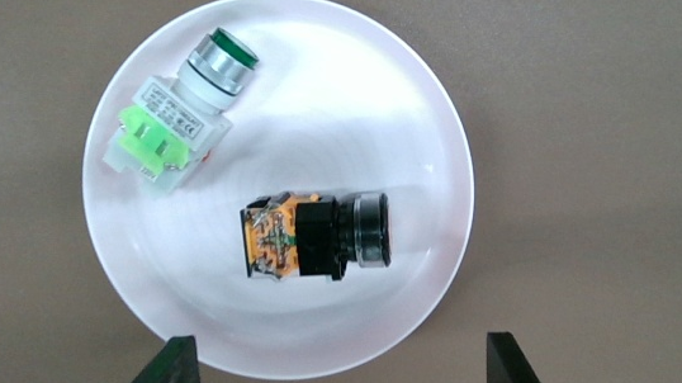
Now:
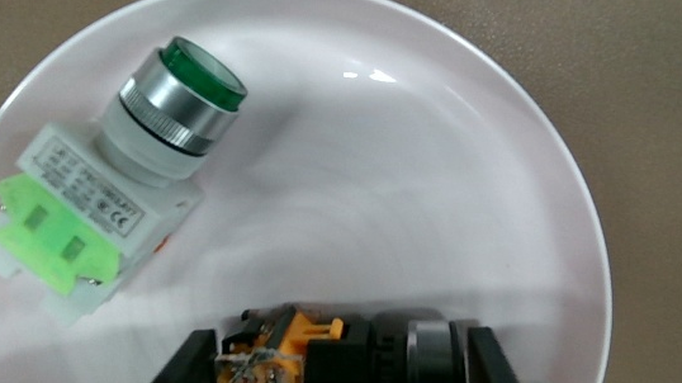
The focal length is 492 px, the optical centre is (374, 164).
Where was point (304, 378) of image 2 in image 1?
[295, 220]
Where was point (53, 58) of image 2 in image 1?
[149, 41]
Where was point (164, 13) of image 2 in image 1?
[211, 14]
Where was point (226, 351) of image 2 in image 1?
[250, 208]
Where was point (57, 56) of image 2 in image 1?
[151, 39]
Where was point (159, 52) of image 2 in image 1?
[209, 36]
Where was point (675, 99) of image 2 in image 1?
[514, 60]
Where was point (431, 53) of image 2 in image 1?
[365, 34]
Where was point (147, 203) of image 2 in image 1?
[205, 120]
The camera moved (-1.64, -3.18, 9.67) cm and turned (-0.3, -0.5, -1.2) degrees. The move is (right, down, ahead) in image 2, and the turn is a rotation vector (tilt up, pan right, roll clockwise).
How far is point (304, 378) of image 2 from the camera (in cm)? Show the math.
In image 1: (295, 220)
Lens distortion: small
Without the rotation = (295, 220) rotated by (0.3, 0.5, 1.2) degrees = (298, 216)
Shift in y = 216 - 378 = -162 px
Pixels from centre = 216 - 164 = 52 px
Depth = (focal length · move down - pixels from centre · move ahead) / shift = (492 · (-3.18) - 52 · 9.67) / (-162) = (-1564.56 - 502.84) / (-162) = -2067.4 / (-162) = 12.8 cm
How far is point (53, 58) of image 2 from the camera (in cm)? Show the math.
In image 1: (149, 41)
Lens distortion: small
Without the rotation = (149, 41) rotated by (0.3, 0.5, 1.2) degrees = (157, 34)
Shift in x = 157 - 53 = 104 px
Pixels from centre = 157 - 374 = -217 px
Depth = (focal length · move right - pixels from centre · move ahead) / shift = (492 · (-1.64) - (-217) · 9.67) / 104 = (-806.88 - (-2098.39)) / 104 = 1291.51 / 104 = 12.4 cm
